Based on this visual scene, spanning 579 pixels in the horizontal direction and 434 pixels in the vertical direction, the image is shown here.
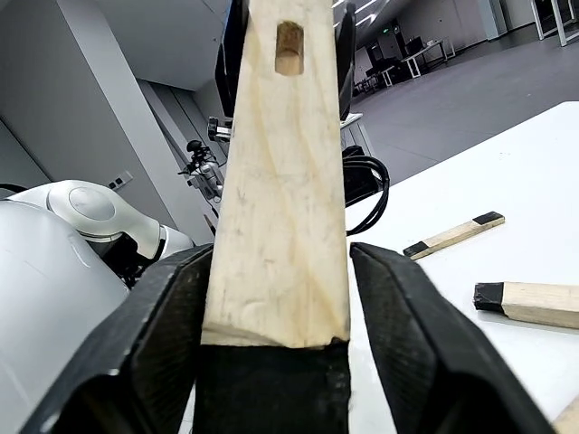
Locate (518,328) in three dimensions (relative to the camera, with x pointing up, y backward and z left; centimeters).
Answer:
(-8.9, -25.7, -21.8)

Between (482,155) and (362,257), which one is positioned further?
(482,155)

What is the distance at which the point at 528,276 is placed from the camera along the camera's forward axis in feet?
0.971

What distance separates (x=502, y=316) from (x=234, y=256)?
0.314 m

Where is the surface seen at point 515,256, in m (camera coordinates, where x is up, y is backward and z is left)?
(-0.026, -0.327, -0.272)

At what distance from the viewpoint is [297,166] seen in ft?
0.310

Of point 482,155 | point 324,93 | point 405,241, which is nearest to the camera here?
point 324,93

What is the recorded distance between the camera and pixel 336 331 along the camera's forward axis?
73 millimetres

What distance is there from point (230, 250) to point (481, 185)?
1.799ft

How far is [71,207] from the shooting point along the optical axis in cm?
25.3

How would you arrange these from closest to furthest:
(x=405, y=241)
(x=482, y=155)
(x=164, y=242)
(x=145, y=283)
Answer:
(x=145, y=283), (x=164, y=242), (x=405, y=241), (x=482, y=155)

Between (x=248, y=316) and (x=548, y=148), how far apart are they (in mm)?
630

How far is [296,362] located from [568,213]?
441 mm

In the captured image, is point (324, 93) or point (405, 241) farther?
point (405, 241)

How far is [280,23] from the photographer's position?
118 mm

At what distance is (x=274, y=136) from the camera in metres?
0.099

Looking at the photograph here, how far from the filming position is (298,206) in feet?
0.288

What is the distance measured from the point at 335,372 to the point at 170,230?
1.055ft

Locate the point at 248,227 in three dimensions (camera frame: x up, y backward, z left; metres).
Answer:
(0.002, -0.083, 0.012)

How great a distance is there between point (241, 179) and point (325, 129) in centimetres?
3.7

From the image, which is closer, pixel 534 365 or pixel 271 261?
pixel 271 261

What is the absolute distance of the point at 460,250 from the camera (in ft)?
1.252

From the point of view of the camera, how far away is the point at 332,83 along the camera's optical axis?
4.27 inches
